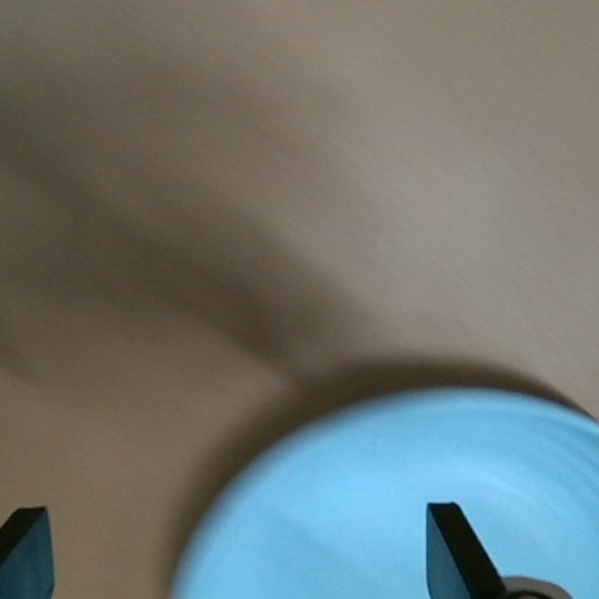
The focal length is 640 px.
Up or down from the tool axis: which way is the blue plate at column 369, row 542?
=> Down
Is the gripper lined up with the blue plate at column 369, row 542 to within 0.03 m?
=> No
